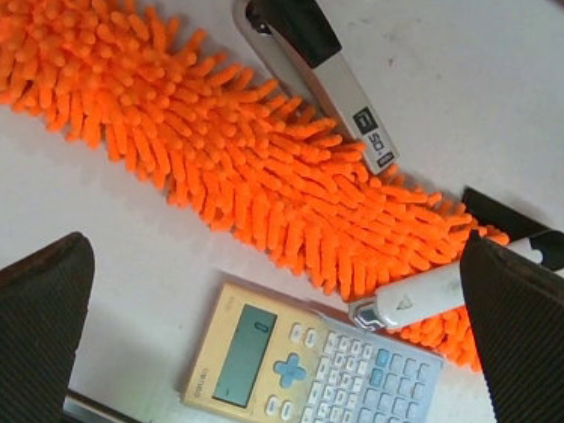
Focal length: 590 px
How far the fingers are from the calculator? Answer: 9.7 in
